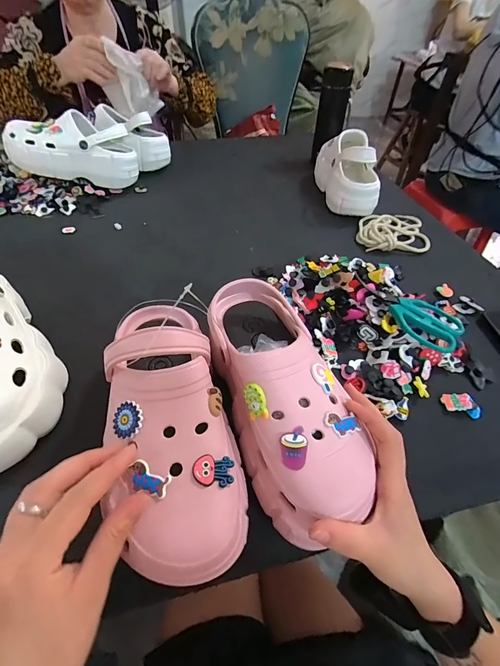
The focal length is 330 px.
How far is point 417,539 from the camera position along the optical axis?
0.819 feet

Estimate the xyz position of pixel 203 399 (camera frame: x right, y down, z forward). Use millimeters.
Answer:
(-36, 52, 255)

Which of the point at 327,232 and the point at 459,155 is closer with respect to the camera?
the point at 327,232

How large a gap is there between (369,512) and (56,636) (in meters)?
0.207

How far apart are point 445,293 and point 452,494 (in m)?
0.287

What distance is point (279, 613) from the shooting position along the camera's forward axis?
46.2 cm

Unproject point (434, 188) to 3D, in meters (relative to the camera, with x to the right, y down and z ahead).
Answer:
(0.734, -0.575, 1.296)

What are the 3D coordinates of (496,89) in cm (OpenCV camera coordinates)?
(76.3, -75.4, 101.0)

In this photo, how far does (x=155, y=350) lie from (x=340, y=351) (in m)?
0.250

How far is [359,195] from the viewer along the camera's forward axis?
59.5cm

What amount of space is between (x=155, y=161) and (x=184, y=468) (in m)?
0.723

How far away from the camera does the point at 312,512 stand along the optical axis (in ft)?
0.760

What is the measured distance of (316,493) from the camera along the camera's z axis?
0.776ft

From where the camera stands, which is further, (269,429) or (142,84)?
(142,84)

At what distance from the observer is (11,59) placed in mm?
796

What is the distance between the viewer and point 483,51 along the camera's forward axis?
1.055 metres

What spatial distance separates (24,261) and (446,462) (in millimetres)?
631

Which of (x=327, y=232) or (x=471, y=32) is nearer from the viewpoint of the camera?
(x=327, y=232)

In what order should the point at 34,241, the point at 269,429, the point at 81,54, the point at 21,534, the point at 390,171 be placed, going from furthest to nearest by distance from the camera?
the point at 390,171
the point at 81,54
the point at 34,241
the point at 269,429
the point at 21,534

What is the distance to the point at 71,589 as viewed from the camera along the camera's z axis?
179 millimetres

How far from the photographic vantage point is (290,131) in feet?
5.096

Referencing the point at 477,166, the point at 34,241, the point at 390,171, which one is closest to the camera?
the point at 34,241

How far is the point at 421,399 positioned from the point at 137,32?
1152 millimetres
